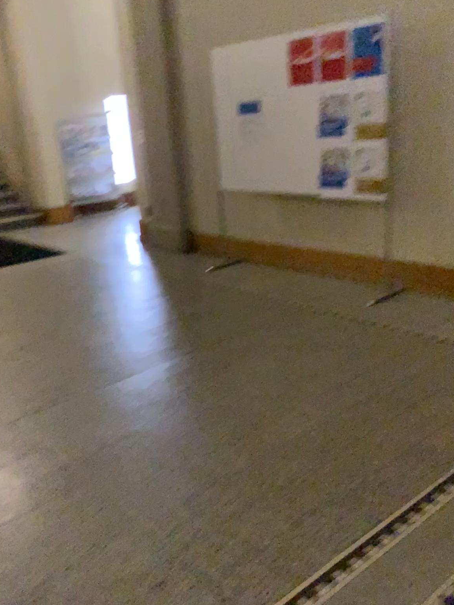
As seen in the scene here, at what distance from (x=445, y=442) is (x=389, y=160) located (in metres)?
2.48

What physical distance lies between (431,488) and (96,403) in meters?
1.73

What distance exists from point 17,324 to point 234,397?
7.50 feet

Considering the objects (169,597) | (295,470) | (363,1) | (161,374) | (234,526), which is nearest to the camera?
(169,597)

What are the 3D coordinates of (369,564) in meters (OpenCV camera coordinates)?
(0.45, 0.83, 1.99)

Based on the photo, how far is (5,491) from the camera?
2541mm

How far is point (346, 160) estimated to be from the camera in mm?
4547

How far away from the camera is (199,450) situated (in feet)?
8.99

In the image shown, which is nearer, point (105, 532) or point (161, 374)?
point (105, 532)

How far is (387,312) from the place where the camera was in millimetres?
4333

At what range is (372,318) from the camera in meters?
4.25

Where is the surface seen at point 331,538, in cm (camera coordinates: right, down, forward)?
(35, 80, 213)

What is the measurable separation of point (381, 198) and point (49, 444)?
2.92 m

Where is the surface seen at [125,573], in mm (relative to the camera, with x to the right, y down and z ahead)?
(-329, 883, 2036)

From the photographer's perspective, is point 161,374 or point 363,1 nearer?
point 161,374

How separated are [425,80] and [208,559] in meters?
3.48

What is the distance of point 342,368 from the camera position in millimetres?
3488

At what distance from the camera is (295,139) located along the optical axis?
490 centimetres

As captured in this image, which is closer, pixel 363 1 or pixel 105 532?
pixel 105 532

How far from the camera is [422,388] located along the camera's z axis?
3.17 m

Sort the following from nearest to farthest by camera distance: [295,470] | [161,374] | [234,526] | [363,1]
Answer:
[234,526] < [295,470] < [161,374] < [363,1]

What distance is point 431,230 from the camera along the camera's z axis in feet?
14.7

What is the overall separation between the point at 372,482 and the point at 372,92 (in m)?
2.83
